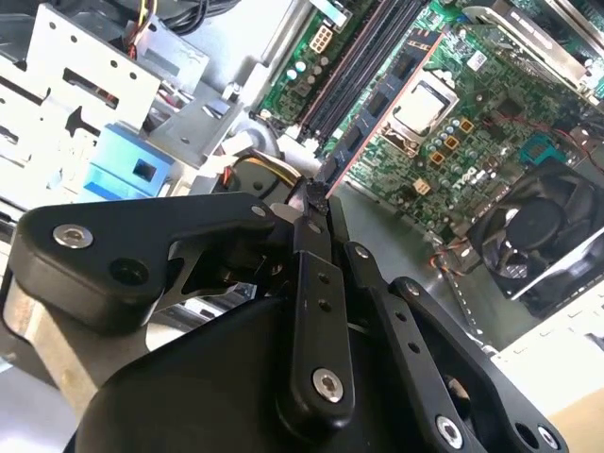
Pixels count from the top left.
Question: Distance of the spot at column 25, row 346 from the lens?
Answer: Maybe 74 mm.

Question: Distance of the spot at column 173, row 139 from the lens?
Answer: Maybe 225 mm.

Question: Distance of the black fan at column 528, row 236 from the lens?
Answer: Maybe 279 mm.

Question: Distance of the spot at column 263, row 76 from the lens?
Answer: Maybe 329 mm.

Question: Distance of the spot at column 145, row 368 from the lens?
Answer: Maybe 59 mm.

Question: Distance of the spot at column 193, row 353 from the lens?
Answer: Maybe 65 mm.

